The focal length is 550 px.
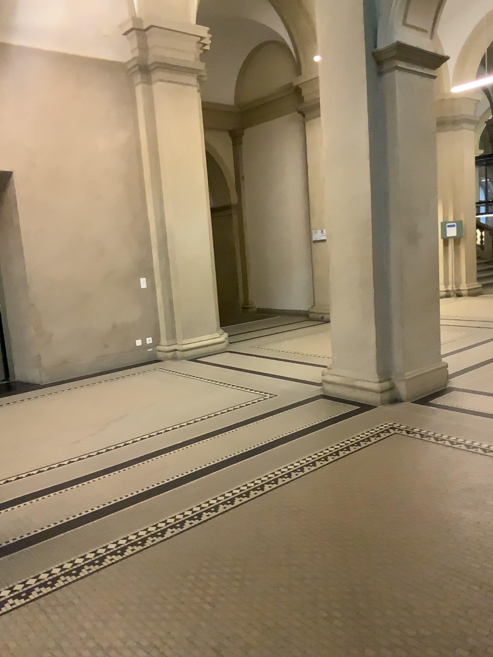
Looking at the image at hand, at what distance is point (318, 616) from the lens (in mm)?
2279

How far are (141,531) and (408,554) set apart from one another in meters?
1.45

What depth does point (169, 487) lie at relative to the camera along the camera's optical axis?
3.66 meters

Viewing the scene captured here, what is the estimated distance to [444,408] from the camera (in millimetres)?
4730

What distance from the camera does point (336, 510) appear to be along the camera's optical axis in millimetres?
3156

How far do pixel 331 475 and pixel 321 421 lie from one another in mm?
1109

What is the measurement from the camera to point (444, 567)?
2.55 metres

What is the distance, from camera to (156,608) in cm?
240

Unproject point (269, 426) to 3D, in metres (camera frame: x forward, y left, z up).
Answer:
(4.76, -0.21, -0.92)

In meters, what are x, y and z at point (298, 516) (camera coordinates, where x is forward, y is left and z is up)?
(3.14, -0.30, -1.12)

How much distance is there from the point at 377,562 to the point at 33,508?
2.15 metres

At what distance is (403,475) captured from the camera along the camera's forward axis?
11.7 ft

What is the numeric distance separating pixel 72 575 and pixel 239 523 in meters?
0.92

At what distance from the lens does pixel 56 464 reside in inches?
165

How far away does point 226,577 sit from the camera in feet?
8.49

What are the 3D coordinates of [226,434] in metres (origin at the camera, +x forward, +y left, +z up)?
(4.66, 0.17, -0.96)
